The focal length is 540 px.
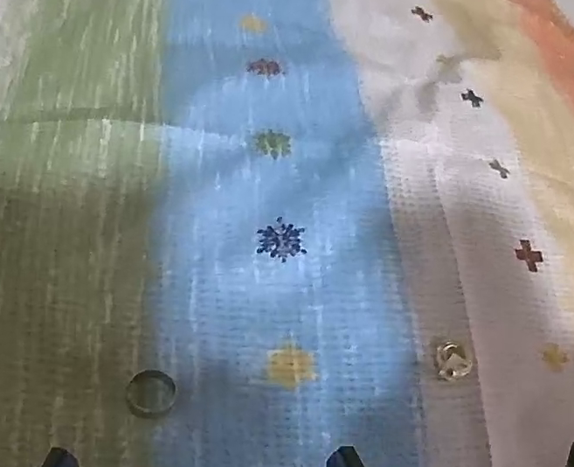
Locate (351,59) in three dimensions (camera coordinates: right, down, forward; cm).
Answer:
(4.4, -11.3, 33.5)

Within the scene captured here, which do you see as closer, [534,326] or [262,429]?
[262,429]

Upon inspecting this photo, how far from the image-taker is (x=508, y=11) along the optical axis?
44.5 cm

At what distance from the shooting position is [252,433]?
19.4cm

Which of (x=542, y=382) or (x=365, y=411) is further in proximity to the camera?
(x=542, y=382)

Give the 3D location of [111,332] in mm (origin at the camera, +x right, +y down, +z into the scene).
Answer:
(-69, 38, 200)

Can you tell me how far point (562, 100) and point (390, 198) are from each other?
0.731ft

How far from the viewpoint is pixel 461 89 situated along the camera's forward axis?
0.341 meters

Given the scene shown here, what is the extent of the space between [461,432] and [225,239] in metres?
0.135

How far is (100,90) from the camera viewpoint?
27.1cm

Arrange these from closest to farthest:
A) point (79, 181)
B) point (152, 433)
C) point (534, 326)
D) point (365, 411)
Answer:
point (152, 433) < point (365, 411) < point (79, 181) < point (534, 326)

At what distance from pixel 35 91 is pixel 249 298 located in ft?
0.537

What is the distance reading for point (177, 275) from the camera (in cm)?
22.2

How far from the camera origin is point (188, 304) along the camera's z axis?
21.6 centimetres

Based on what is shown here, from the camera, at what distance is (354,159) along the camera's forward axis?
28.1 centimetres

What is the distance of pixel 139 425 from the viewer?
183 millimetres

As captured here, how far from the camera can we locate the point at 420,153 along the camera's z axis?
11.63 inches

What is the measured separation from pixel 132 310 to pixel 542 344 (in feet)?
0.656

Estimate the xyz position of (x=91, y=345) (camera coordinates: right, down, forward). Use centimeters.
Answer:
(-7.5, 4.2, 19.5)

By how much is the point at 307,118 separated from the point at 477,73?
0.151m

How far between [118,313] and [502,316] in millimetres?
182

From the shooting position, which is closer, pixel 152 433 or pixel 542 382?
pixel 152 433

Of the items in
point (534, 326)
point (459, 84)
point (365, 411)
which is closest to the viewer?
point (365, 411)
